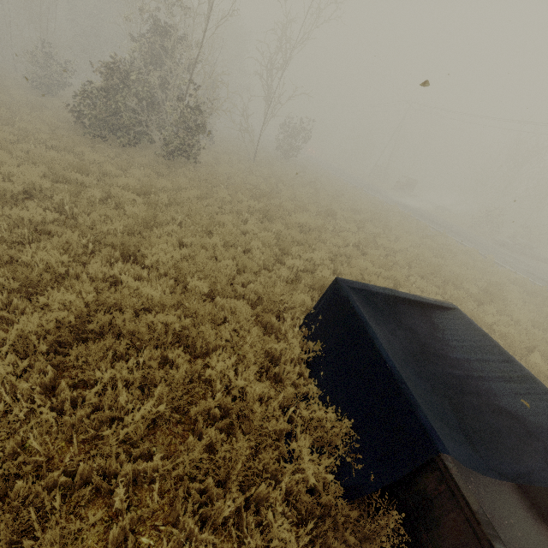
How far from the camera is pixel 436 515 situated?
252 cm

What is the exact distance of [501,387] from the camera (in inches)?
165

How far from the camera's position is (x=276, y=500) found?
2896 mm

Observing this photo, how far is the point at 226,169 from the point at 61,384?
14.6 m

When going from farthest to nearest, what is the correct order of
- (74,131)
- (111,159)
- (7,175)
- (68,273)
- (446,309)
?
(74,131), (111,159), (7,175), (446,309), (68,273)

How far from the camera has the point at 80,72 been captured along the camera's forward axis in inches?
1118

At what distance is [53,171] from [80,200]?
184cm

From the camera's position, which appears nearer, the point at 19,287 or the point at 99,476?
the point at 99,476

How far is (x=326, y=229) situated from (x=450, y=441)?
9244 mm

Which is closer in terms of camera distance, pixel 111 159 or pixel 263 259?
pixel 263 259

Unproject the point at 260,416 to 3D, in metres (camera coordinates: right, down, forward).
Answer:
(-0.17, 1.82, 3.50)

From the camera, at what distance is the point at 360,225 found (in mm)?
14102

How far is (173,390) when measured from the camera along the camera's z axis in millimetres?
3559

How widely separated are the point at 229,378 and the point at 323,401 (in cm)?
145

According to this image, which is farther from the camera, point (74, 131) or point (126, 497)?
point (74, 131)

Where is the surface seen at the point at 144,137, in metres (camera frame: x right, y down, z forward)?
(-6.92, -7.28, 14.61)

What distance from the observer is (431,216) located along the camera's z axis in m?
26.5

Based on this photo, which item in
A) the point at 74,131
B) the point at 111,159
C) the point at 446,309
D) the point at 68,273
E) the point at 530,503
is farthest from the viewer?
the point at 74,131

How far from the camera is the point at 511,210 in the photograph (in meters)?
29.8

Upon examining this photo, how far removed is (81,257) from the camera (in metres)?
5.38

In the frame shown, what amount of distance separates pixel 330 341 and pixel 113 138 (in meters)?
15.1
